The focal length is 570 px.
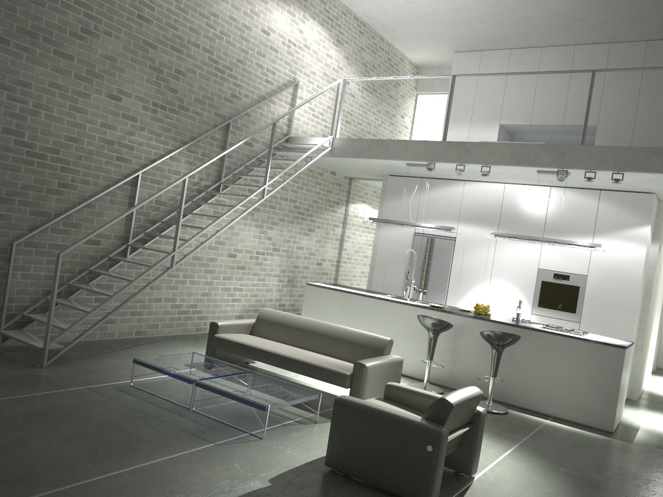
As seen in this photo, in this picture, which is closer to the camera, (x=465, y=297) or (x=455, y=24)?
(x=465, y=297)

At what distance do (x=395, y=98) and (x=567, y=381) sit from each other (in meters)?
7.77

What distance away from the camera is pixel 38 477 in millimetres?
3355

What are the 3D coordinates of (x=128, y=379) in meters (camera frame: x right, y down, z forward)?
(-1.99, 1.28, 5.63)

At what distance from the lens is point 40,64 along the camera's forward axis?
608 cm

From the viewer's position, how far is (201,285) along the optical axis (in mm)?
8450

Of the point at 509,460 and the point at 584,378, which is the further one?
the point at 584,378

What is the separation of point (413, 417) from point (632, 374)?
20.3 ft

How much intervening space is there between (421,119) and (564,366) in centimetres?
797

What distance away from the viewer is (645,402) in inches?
335

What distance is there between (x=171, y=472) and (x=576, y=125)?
9710 millimetres

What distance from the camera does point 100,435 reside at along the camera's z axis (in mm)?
4116

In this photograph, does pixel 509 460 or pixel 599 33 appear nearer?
pixel 509 460

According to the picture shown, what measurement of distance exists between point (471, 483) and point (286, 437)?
147cm

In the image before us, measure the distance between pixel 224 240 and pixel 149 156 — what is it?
73.2 inches

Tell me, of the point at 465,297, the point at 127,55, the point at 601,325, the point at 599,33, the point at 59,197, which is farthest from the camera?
the point at 599,33

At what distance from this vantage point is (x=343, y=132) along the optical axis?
11049mm

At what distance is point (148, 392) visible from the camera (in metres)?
5.30

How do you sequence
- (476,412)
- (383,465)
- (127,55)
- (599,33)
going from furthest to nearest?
(599,33) → (127,55) → (476,412) → (383,465)

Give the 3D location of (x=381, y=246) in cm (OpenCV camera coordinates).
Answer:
(89, -4, 1023)

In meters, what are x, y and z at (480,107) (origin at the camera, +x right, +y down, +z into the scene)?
(3.03, -2.87, 11.66)

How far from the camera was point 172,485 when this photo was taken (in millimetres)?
3513

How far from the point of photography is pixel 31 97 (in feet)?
19.8
